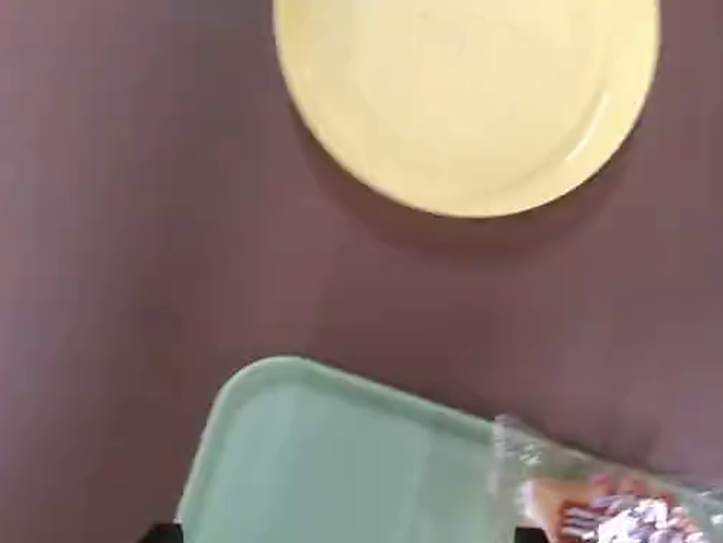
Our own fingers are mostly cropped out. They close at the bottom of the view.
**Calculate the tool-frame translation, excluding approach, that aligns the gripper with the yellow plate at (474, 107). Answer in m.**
Move 0.052 metres to the right and 0.157 metres up.

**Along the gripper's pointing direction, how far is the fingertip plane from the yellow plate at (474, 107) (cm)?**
14.6 centimetres or so.

